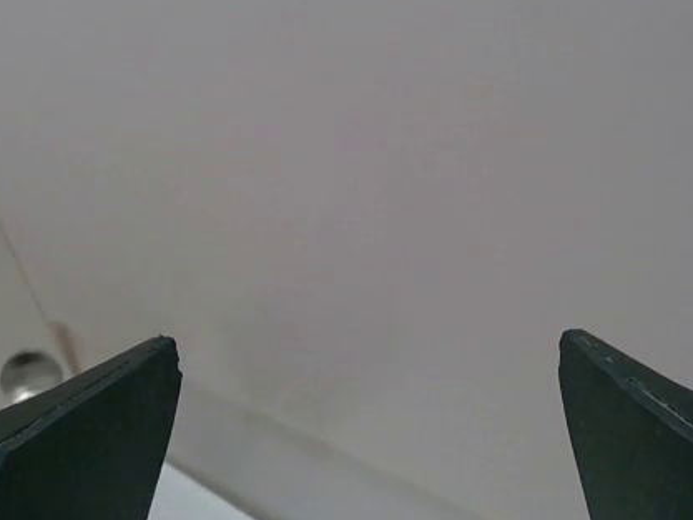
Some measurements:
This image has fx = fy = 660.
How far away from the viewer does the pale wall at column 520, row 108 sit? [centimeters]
Approx. 26.0 cm.
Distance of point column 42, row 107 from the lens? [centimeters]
Approx. 51.5 cm.
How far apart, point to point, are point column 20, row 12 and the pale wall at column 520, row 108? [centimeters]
Approx. 38.0 cm.
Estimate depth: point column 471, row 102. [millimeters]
Approx. 274 mm.
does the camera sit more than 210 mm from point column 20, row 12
Yes.
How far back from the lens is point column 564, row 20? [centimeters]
Approx. 23.4 cm.
